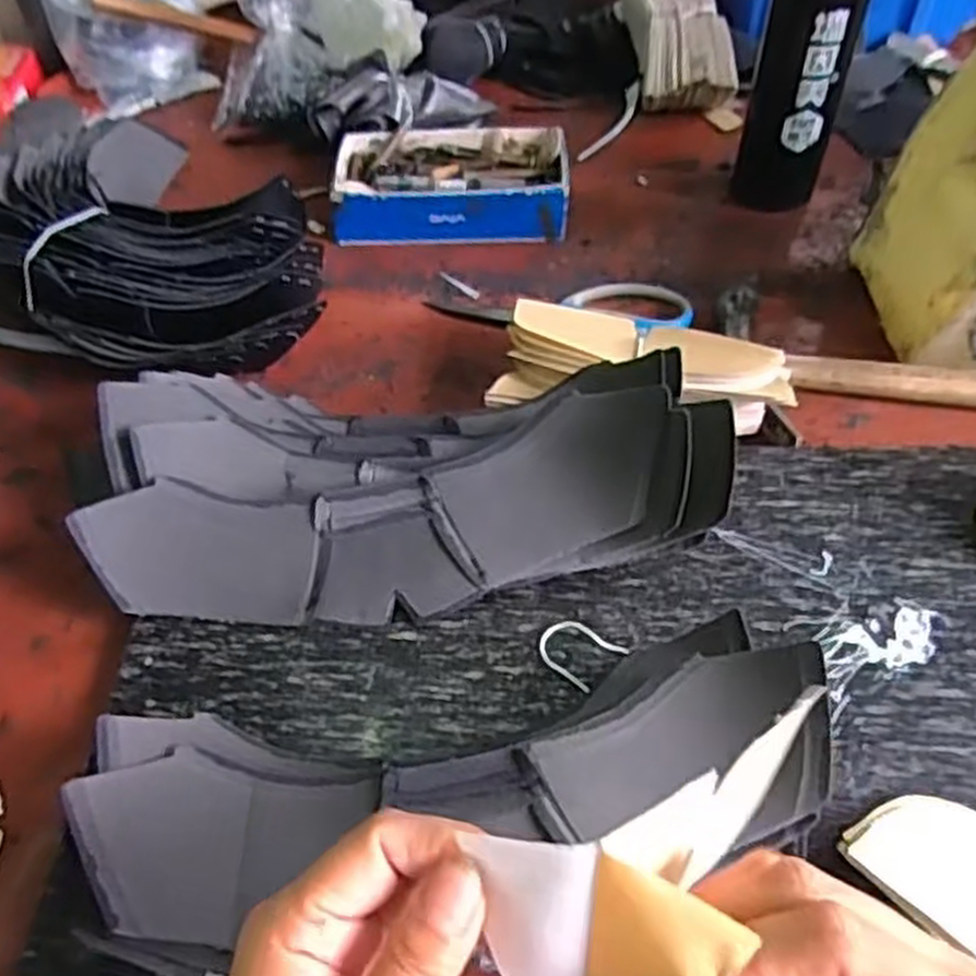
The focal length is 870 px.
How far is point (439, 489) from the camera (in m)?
0.442
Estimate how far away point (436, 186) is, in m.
0.703
